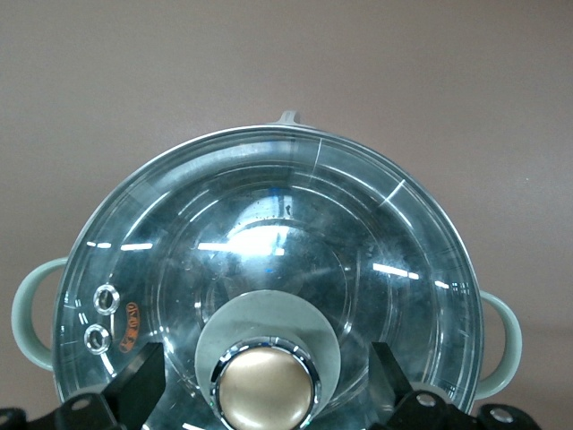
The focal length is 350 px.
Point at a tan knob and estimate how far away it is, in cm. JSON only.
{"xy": [265, 386], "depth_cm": 13.8}
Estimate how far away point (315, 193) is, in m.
0.205
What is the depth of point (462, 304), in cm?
20.1
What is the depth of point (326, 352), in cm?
16.3
